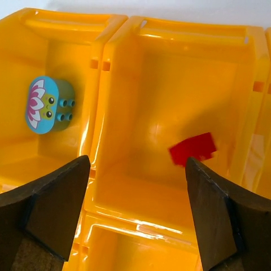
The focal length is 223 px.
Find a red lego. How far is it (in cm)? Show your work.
Position in the image: (192, 149)
Endpoints: (171, 157), (214, 143)
Size in pixels = √((214 − 171)² + (157 − 143)²) = 45 px
Actual size ≈ 4.3 cm
Depth = focal length × actual size / size in pixels = 223 × 4.3 / 45 = 21.3 cm
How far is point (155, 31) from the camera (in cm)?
19.3
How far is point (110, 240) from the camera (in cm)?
23.8
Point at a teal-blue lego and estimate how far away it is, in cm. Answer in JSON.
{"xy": [48, 105], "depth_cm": 23.4}
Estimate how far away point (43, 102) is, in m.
0.235
